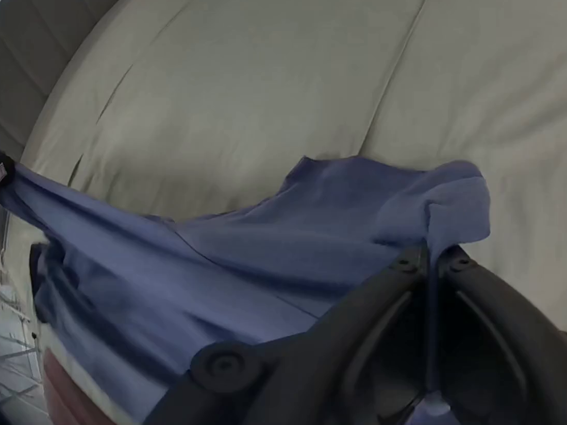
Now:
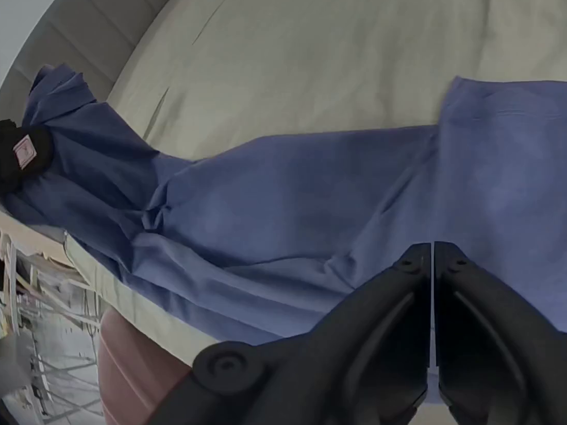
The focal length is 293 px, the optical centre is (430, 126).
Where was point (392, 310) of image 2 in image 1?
on the gripper
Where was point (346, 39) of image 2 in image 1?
[206, 205]
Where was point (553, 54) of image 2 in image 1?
hidden
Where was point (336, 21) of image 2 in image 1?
[203, 173]
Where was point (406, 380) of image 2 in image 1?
on the gripper
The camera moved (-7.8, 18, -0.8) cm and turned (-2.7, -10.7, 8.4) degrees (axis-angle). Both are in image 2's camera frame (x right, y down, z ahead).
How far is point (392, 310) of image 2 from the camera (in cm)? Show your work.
Same point in image 1: it moves with the camera, so can't triangulate
Depth ≈ 6.8 cm
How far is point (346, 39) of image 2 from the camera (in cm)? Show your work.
Same point in image 1: (206, 205)
Lens distortion: too large to triangulate
Depth ≈ 27.4 cm
